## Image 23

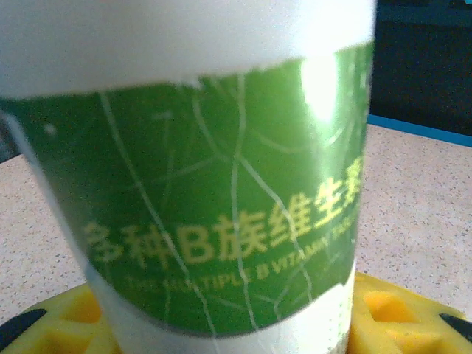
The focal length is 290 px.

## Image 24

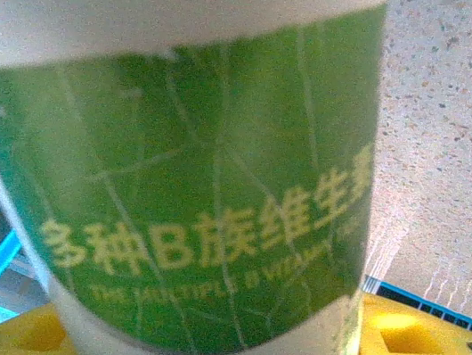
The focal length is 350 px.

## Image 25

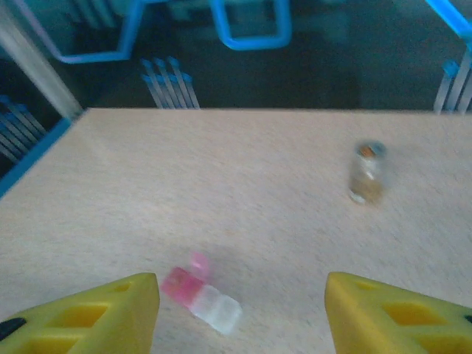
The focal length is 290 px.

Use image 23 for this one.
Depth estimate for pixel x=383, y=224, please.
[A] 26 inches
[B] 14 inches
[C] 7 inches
B
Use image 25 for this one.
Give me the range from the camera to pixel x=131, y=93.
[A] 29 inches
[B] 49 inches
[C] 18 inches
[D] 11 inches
A
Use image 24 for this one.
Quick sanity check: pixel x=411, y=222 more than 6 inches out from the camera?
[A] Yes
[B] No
A
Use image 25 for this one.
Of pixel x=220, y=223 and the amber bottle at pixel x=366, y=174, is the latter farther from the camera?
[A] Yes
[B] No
B
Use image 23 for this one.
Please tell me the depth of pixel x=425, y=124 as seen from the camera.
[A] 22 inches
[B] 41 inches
A
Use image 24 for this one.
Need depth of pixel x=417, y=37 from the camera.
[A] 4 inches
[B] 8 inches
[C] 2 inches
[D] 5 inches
D
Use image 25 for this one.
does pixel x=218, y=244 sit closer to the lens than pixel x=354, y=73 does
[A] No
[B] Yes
B
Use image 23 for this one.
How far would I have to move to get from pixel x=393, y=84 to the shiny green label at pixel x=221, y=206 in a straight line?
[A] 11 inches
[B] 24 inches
B
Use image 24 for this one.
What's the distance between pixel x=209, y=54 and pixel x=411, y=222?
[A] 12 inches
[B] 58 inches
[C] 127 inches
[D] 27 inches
A
